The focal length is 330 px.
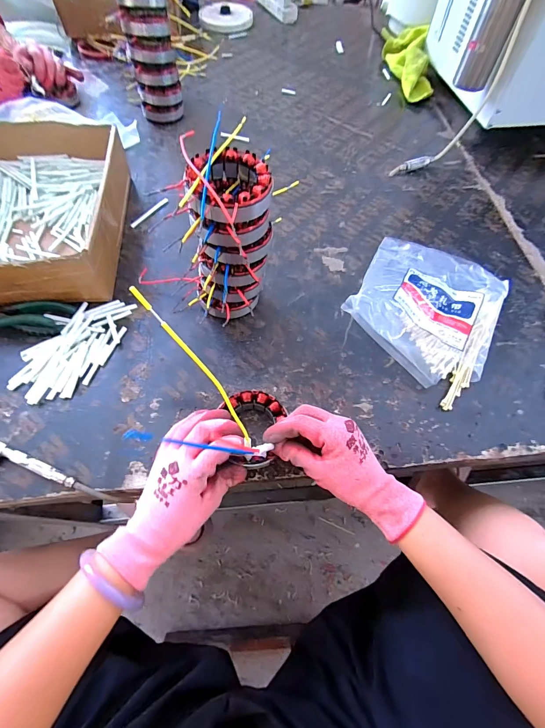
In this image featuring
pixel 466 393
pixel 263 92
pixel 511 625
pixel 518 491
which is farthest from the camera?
pixel 518 491

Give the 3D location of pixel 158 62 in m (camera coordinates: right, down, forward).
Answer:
(-0.219, -0.580, 0.635)

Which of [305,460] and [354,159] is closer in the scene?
[305,460]

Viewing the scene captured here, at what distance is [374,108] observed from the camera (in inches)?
30.43

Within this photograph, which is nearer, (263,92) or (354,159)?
(354,159)

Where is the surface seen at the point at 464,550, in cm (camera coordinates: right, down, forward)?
(16.3, 15.8, 28.0)

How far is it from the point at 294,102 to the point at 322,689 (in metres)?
1.076

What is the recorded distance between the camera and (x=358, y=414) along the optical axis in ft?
1.360

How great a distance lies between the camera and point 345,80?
0.845 metres

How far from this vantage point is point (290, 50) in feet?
3.054

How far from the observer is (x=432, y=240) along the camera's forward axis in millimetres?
574

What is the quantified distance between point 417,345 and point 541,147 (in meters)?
0.671

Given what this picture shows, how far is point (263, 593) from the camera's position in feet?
2.576

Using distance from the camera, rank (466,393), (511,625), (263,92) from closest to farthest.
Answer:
(511,625) → (466,393) → (263,92)

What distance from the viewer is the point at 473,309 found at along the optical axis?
474 mm

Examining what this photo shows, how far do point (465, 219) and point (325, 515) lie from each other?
0.740 metres

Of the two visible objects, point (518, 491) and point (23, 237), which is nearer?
point (23, 237)

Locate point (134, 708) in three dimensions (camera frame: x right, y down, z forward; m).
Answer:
(-0.138, 0.344, 0.329)

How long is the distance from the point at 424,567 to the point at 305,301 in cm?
35.3

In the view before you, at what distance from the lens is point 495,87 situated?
614 mm

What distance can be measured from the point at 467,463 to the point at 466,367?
0.127 m

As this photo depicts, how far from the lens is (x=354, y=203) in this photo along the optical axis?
2.022 feet

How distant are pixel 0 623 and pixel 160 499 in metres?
0.246
